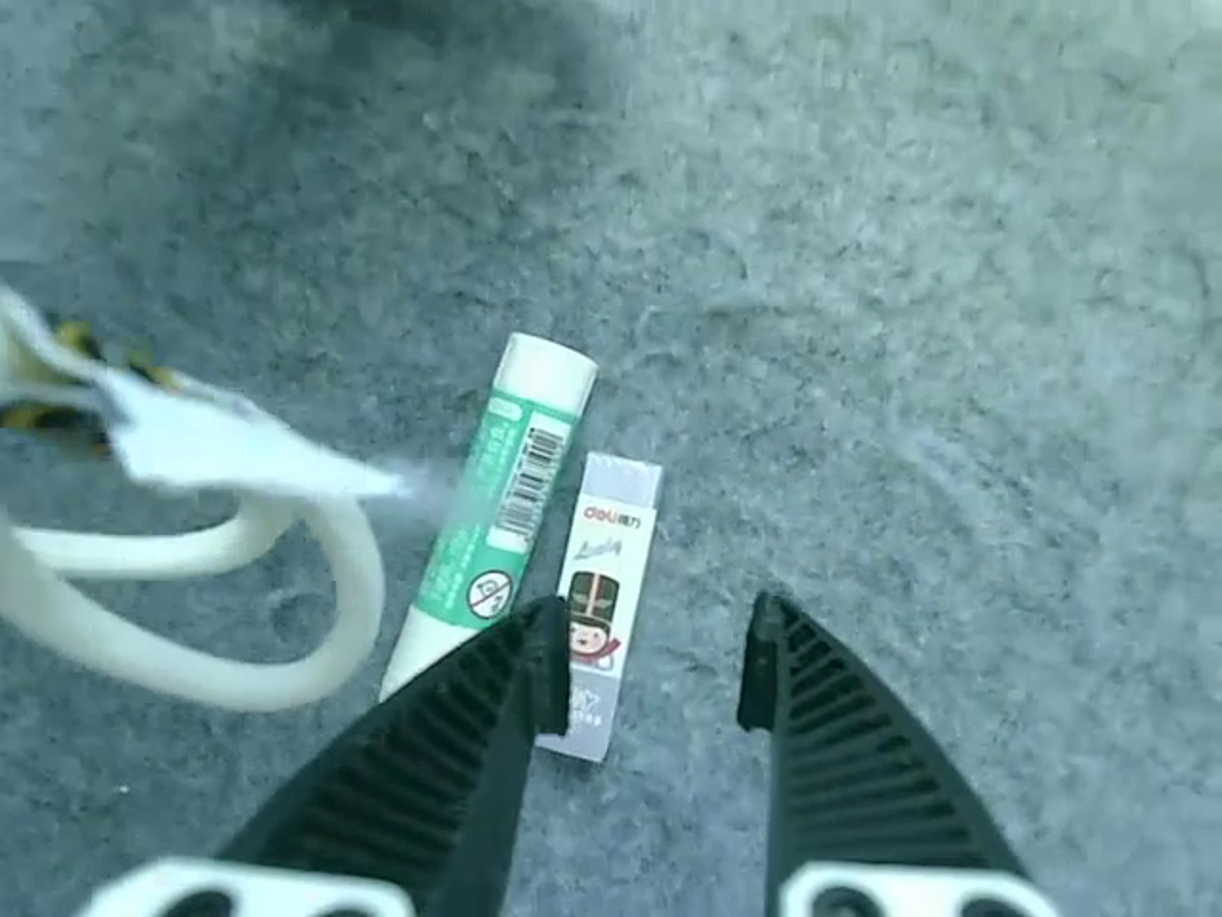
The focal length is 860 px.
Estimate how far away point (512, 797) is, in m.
0.109
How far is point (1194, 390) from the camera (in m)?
0.179
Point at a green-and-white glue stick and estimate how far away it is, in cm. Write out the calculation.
Location: (545, 381)
Edges: (454, 515), (531, 543)
Size in pixels = sqrt((531 - 454)^2 + (543 - 515)^2) = 82 px
Actual size ≈ 1.6 cm
Distance = focal length * actual size / size in pixels = 860 * 1.6 / 82 = 16.8 cm
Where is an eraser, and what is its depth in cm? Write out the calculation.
Location: (617, 501)
Edges: (565, 754), (627, 458)
Size in pixels = sqrt((627 - 565)^2 + (754 - 458)^2) = 302 px
Actual size ≈ 5.9 cm
Distance = focal length * actual size / size in pixels = 860 * 5.9 / 302 = 16.8 cm
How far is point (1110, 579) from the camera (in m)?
0.177
